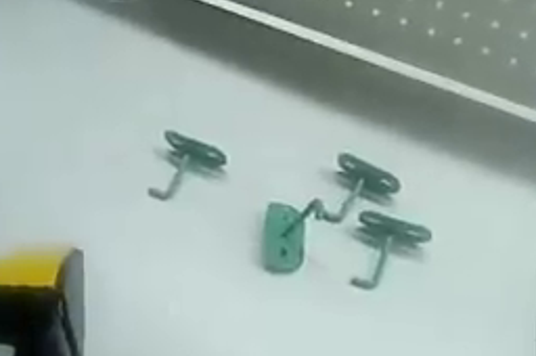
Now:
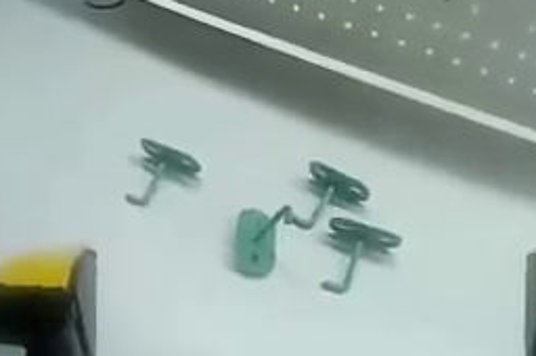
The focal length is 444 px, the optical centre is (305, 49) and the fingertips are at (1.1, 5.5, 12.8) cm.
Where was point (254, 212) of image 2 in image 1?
[282, 206]
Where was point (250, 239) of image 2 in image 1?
[278, 234]
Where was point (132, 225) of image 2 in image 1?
[156, 219]
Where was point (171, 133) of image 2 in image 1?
[196, 125]
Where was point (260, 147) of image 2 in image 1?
[287, 138]
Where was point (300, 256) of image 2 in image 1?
[329, 251]
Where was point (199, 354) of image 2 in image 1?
[225, 354]
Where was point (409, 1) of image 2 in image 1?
out of view
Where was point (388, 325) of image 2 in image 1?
[417, 322]
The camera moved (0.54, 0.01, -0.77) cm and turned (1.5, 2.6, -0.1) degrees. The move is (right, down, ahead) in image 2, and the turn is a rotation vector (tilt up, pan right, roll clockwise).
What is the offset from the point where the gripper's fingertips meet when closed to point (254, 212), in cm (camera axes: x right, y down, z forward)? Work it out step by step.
Same point in image 1: (282, 206)
Lens distortion: small
Corrected for the turn = (282, 206) rotated by (-1.5, -2.6, 0.1) degrees = (261, 220)
Disparity in y = 220 - 212 = 8 px, too small to triangulate
Depth by eye ≈ 25.3 cm
Right of the camera ≈ -3.1 cm
Down from the camera ≈ 9.9 cm
Offset = (right, down, depth) - fingertips = (-3.1, 9.9, 25.3) - (1.1, 5.5, 12.8) = (-4.2, 4.4, 12.5) cm
Between the fingers? no
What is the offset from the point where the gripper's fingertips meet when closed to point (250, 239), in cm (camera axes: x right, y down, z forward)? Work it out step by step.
Same point in image 1: (278, 234)
Lens distortion: too large to triangulate
Depth by eye ≈ 23.6 cm
Right of the camera ≈ -3.2 cm
Down from the camera ≈ 10.9 cm
Offset = (right, down, depth) - fingertips = (-3.2, 10.9, 23.6) - (1.1, 5.5, 12.8) = (-4.3, 5.4, 10.8) cm
Between the fingers? no
